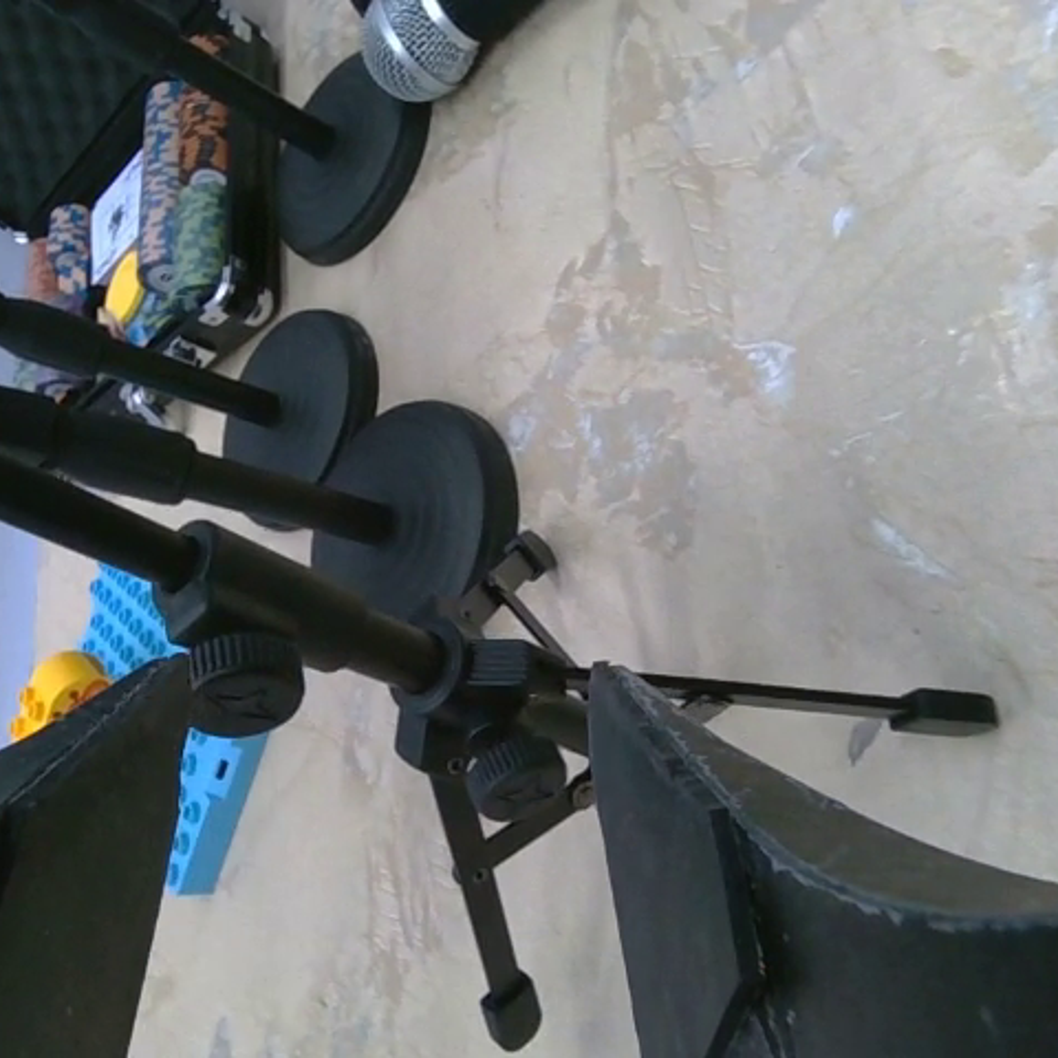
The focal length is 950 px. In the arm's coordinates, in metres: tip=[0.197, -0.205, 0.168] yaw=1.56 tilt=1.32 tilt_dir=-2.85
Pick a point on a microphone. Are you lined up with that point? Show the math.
Microphone: pixel (435, 60)
Where the gripper would land, going straight down: (857, 762)
Error right in the picture ≈ -0.121 m
Error up in the picture ≈ 0.301 m
Picture right, in the arm's axes = (cos(yaw), sin(yaw)) = (cos(1.56), sin(1.56)) = (0.011, 1.000)
Picture up, in the arm's axes = (-sin(yaw), cos(yaw)) = (-1.000, 0.011)
Move = error right * picture right + error up * picture up = -0.121 * (0.011, 1.000) + 0.301 * (-1.000, 0.011) = (-0.302, -0.118) m
Target = tip + move = (0.197, -0.205) + (-0.302, -0.118) = (-0.105, -0.323) m
Distance to move = sqrt((-0.302)^2 + (-0.118)^2) = 0.324 m
Lined up (within 0.02 m)? 0.324 >= 0.02, so no
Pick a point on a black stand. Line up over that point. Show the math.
Black stand: pixel (351, 137)
Where the gripper would land, going straight down: (857, 762)
Error right in the picture ≈ -0.187 m
Error up in the picture ≈ 0.307 m
Picture right, in the arm's axes = (cos(yaw), sin(yaw)) = (cos(1.56), sin(1.56)) = (0.011, 1.000)
Picture up, in the arm's axes = (-sin(yaw), cos(yaw)) = (-1.000, 0.011)
Move = error right * picture right + error up * picture up = -0.187 * (0.011, 1.000) + 0.307 * (-1.000, 0.011) = (-0.309, -0.184) m
Target = tip + move = (0.197, -0.205) + (-0.309, -0.184) = (-0.112, -0.389) m
Distance to move = sqrt((-0.309)^2 + (-0.184)^2) = 0.360 m
Already lined up (within 0.02 m)? 0.360 >= 0.02, so no
